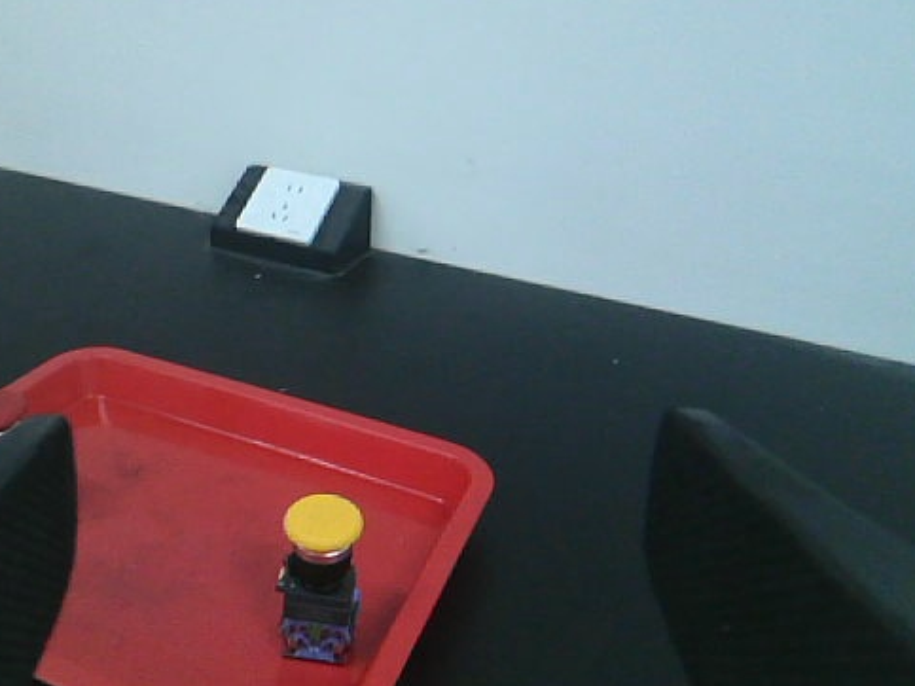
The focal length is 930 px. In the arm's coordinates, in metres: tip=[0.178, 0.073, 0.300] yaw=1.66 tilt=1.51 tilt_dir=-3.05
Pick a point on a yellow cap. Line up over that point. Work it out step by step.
Yellow cap: pixel (324, 523)
Where the gripper would land: below the image
Offset right in the image ≈ -0.005 m
Offset up in the image ≈ 0.258 m
Image right, in the arm's axes = (cos(yaw), sin(yaw)) = (cos(1.66), sin(1.66)) = (-0.089, 0.996)
Image up, in the arm's axes = (-sin(yaw), cos(yaw)) = (-0.996, -0.089)
Move = offset right × image right + offset up × image up = -0.005 × (-0.089, 0.996) + 0.258 × (-0.996, -0.089) = (-0.257, -0.028) m
Goal = tip + move = (0.178, 0.073) + (-0.257, -0.028) = (-0.079, 0.045) m
Length of the move = √((-0.257)² + (-0.028)²) = 0.259 m
Lined up before moving (within 0.02 m)? 0.259 ≥ 0.02, so no
